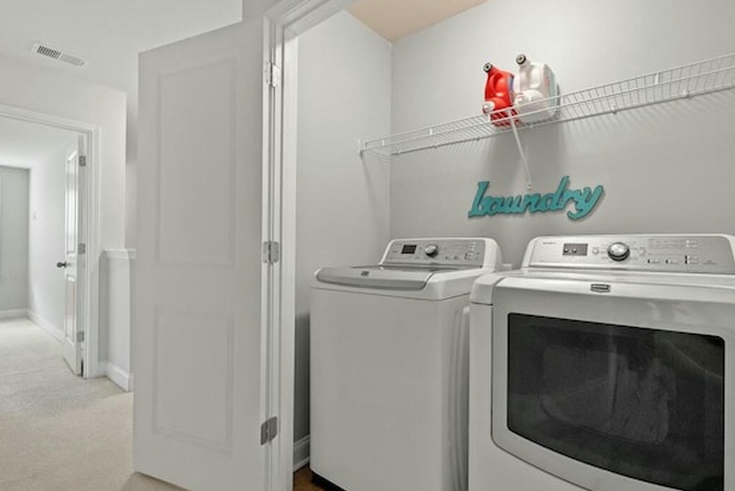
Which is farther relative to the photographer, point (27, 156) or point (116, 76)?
point (27, 156)

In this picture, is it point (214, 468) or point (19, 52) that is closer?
point (214, 468)

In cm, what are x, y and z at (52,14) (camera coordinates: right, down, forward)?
(-183, -134, 234)

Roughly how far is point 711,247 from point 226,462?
1.91 metres

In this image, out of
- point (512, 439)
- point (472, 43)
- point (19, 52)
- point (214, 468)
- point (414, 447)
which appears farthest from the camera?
point (19, 52)

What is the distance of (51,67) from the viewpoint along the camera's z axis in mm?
2976

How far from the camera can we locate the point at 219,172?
1.62 metres

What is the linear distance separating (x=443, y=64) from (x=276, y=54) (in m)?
1.05

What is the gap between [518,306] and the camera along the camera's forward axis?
1123 millimetres

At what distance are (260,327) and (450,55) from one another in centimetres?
176

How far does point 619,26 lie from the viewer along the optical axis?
167 centimetres

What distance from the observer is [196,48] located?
1.70 m

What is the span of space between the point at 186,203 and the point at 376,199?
1049 mm

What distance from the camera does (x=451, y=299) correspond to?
4.46 ft

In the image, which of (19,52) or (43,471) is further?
(19,52)

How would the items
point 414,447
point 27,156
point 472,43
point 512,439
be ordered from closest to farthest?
1. point 512,439
2. point 414,447
3. point 472,43
4. point 27,156

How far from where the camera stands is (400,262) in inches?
79.1

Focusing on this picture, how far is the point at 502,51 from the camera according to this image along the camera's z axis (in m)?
2.01

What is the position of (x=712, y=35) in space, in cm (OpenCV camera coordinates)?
(129, -78, 146)

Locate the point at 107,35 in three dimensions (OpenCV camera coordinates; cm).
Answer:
(-166, -134, 257)

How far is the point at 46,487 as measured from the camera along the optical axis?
1717 mm

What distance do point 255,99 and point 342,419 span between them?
4.30ft

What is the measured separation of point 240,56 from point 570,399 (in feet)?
5.45
